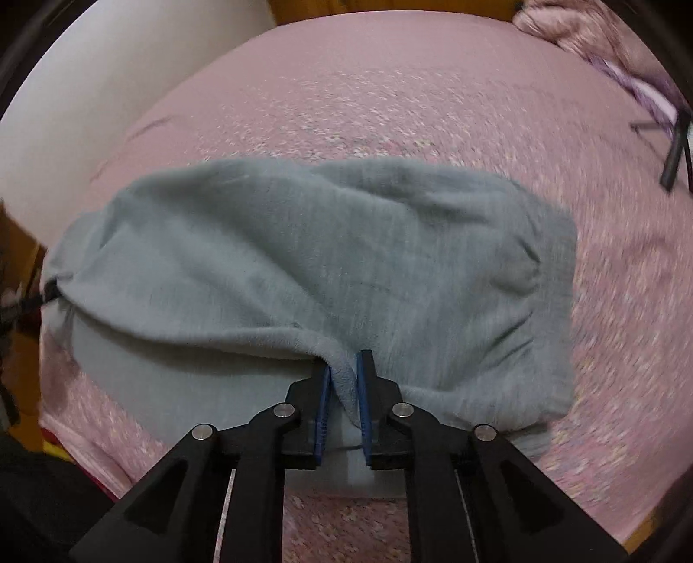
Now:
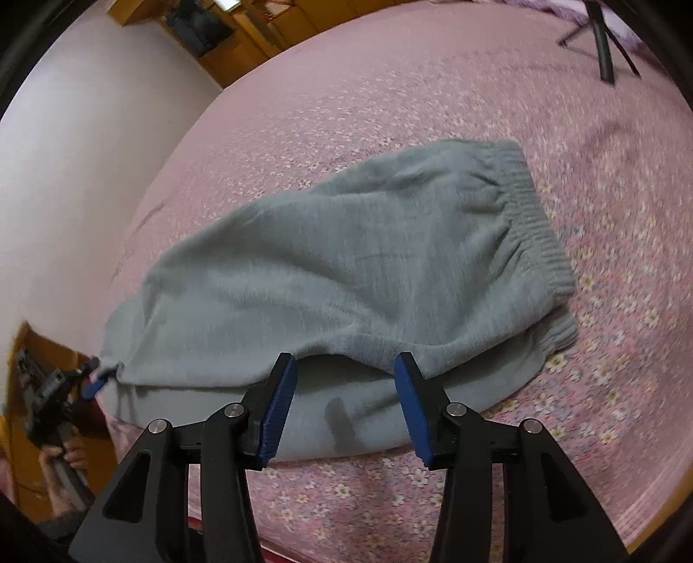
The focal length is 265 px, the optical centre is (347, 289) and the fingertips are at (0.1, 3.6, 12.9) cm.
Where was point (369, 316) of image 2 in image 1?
[334, 346]
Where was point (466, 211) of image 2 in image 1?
[492, 283]
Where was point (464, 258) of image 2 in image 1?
[467, 339]
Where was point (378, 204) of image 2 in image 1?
[391, 220]
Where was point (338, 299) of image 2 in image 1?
[302, 316]
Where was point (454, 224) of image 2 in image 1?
[473, 294]
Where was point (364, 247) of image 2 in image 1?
[355, 268]
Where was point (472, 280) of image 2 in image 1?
[464, 364]
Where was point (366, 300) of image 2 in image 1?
[336, 330]
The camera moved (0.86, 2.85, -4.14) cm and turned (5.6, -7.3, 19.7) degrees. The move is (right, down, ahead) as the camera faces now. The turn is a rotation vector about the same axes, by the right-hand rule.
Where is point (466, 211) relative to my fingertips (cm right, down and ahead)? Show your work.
Same point in image 1: (492, 283)
Lens distortion: large, but it mostly cancels out here
Corrected for the turn = (492, 283) rotated by (-5.6, 7.3, -19.7) degrees = (530, 251)
Parallax in x = 530 - 466 = 64 px
Pixels from centre = 530 - 347 = 183 px
Depth = (focal length * move right - pixels from centre * move ahead) / parallax = (265 * 0.86 - 183 * (-4.14)) / 64 = (227.9 - (-757.62)) / 64 = 985.52 / 64 = 15.4 cm
Right of the camera ~ 7.7 cm
Down from the camera ~ -5.0 cm
Offset = (right, down, depth) - fingertips = (7.7, -5.0, 15.4) - (0.1, 3.6, 12.9) = (7.6, -8.6, 2.5) cm
Between the fingers? no
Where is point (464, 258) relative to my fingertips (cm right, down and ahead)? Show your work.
Same point in image 1: (467, 339)
Lens distortion: small
Corrected for the turn = (467, 339) rotated by (-5.6, 7.3, -19.7) degrees = (528, 317)
Parallax in x = 528 - 464 = 64 px
Pixels from centre = 528 - 347 = 181 px
Depth = (focal length * move right - pixels from centre * move ahead) / parallax = (265 * 0.86 - 181 * (-4.14)) / 64 = (227.9 - (-749.34)) / 64 = 977.24 / 64 = 15.3 cm
Right of the camera ~ 7.3 cm
Down from the camera ~ -1.9 cm
Offset = (right, down, depth) - fingertips = (7.3, -1.9, 15.3) - (0.1, 3.6, 12.9) = (7.2, -5.5, 2.4) cm
Between the fingers? no
